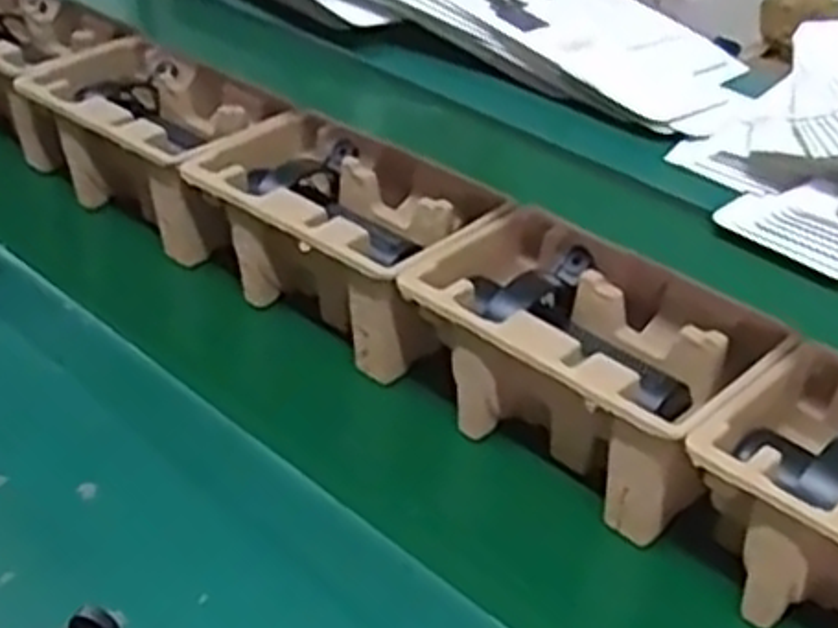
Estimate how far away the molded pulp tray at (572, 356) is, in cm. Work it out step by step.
Opposite edges: (403, 295), (700, 477)
Real size ~ 23.5 cm
Size in pixels = sqrt((700 - 403)**2 + (477 - 295)**2) = 348 px
Focal length ~ 1080 px
Distance = focal length * real size / size in pixels = 1080 * 23.5 / 348 = 72.9 cm
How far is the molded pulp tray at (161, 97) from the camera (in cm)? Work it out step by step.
Opposite edges: (79, 202), (275, 98)
Real size ~ 19.7 cm
Size in pixels = sqrt((275 - 79)**2 + (202 - 98)**2) = 222 px
Distance = focal length * real size / size in pixels = 1080 * 19.7 / 222 = 95.8 cm
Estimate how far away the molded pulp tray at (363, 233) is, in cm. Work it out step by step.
Opposite edges: (181, 169), (504, 204)
Real size ~ 25.3 cm
Size in pixels = sqrt((504 - 181)**2 + (204 - 169)**2) = 325 px
Distance = focal length * real size / size in pixels = 1080 * 25.3 / 325 = 84.1 cm
